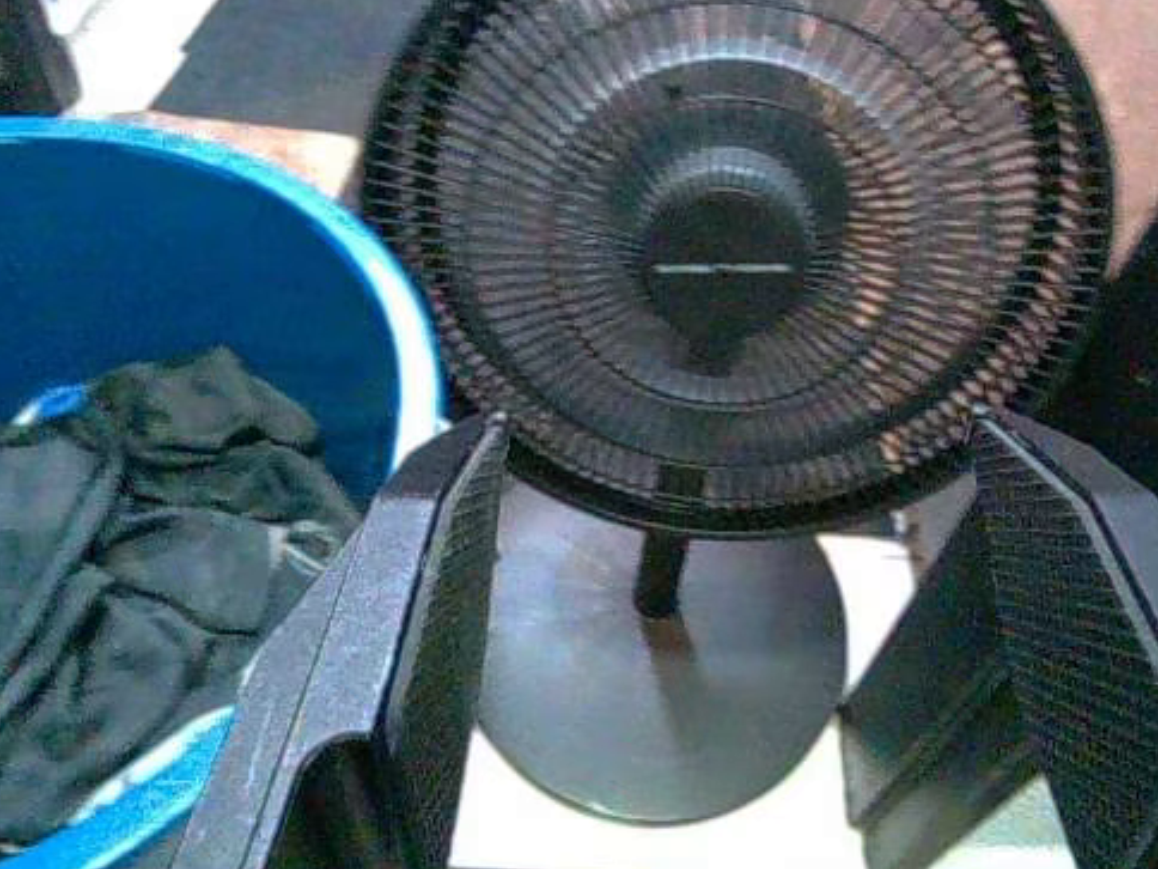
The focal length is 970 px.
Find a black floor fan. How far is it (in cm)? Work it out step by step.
Position in the image: (740, 199)
Edges: (379, 110), (942, 482)
Apparent span = √((942 - 379)² + (482 - 110)²) = 675 px
Physical span ≈ 33.1 cm
Distance from the camera = focal length × physical span / apparent span = 970 × 33.1 / 675 = 47.6 cm
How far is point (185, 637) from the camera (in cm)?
38.1
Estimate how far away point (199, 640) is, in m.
0.385
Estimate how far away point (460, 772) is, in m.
0.089
